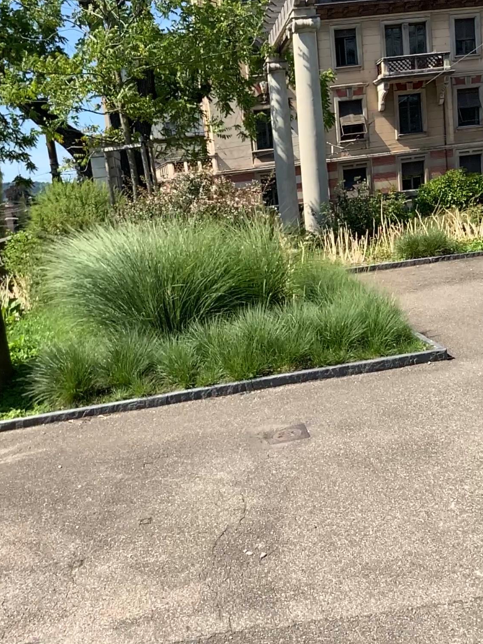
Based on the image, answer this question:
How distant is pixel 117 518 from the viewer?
3394 millimetres

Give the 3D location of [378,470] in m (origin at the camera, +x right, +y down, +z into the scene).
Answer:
(0.70, 0.76, 3.50)

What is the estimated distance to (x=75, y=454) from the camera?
439cm

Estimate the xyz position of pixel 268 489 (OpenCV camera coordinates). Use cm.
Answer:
(14, 85, 347)

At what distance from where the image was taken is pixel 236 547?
2951 mm

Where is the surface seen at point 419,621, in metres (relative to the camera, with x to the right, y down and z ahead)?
(0.60, 1.00, 2.28)

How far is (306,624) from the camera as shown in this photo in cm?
236

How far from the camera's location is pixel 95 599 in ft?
8.94

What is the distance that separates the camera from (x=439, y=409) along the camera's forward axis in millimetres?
4249

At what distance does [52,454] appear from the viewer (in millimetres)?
4430

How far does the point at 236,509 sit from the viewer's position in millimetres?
3307

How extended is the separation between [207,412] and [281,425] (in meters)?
0.74

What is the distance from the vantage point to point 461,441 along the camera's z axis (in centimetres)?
371
